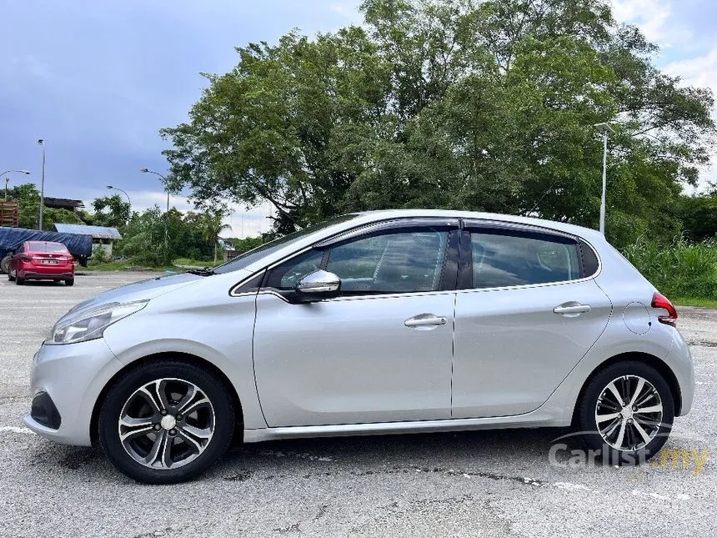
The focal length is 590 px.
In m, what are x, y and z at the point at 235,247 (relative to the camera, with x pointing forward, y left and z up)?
(59.94, 12.52, 2.21)

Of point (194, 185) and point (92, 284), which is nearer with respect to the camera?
point (92, 284)

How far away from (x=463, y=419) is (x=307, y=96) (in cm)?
2483

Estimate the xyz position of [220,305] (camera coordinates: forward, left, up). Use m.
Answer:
(3.39, 0.79, -0.21)

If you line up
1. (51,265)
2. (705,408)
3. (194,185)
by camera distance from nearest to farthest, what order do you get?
(705,408), (51,265), (194,185)

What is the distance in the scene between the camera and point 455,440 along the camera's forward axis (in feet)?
13.8

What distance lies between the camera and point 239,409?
344cm

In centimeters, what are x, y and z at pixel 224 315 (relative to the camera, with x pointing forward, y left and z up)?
(338, 77, -27)

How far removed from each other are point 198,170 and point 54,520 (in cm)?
3375

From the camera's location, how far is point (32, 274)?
19938 mm

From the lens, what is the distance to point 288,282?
139 inches

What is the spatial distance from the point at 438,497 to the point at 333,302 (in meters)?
1.24

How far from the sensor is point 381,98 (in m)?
28.5

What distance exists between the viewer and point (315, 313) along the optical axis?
3424mm

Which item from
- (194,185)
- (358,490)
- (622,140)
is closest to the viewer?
(358,490)

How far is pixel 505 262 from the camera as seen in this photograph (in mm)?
3844

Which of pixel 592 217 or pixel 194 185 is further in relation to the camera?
pixel 194 185

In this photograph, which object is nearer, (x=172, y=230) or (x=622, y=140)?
(x=622, y=140)

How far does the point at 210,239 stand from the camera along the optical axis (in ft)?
193

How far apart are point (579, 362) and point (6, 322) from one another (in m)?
9.65

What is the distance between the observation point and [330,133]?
1061 inches

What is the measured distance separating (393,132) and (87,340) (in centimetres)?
2426

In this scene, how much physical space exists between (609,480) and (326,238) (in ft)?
7.45
